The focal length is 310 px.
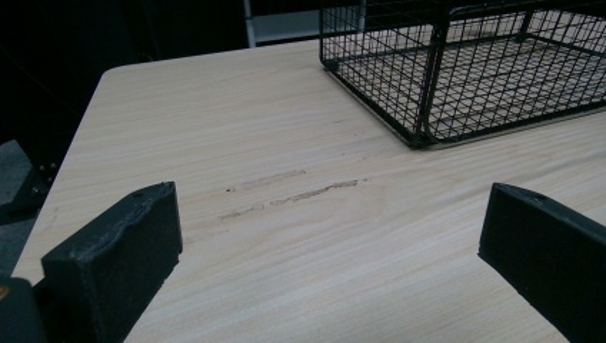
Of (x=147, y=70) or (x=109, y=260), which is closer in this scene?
(x=109, y=260)

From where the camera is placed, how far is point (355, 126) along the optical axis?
0.908 ft

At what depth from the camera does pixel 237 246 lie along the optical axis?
176mm

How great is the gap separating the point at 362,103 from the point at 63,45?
1.33 m

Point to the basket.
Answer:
(458, 70)

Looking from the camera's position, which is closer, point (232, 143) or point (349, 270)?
point (349, 270)

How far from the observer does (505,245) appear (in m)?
0.07

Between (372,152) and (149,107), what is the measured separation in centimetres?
24.0

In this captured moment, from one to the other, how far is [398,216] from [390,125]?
0.10m

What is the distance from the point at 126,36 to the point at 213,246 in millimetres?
1384

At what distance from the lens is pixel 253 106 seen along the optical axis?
320 mm

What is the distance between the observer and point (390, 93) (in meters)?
0.33

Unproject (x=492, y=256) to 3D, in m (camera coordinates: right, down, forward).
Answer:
(0.047, 0.021, 0.076)

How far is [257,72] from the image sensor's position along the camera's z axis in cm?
39.6

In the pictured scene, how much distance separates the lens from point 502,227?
7.2 cm

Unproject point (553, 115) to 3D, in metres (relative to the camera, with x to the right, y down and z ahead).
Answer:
(0.216, -0.049, 0.265)

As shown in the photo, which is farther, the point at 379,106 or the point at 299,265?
the point at 379,106

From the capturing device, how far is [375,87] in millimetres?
311
